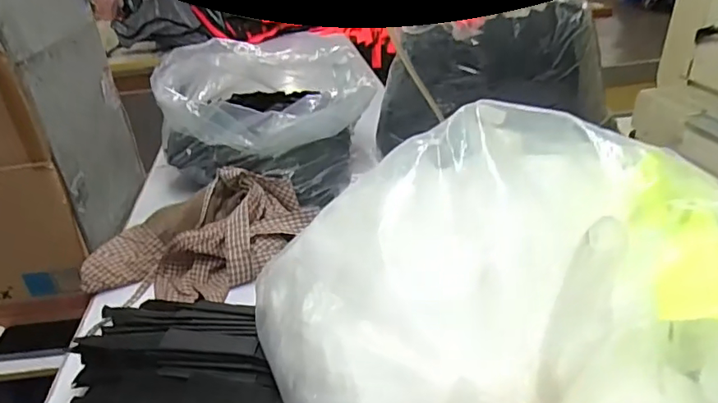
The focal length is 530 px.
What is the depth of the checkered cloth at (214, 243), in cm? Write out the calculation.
Opposite edges: (88, 293), (275, 176)
True size ≈ 33.2 cm
Size in pixels = √((275 − 88)² + (293 − 176)²) = 221 px
Depth = focal length × true size / size in pixels = 530 × 33.2 / 221 = 79.6 cm
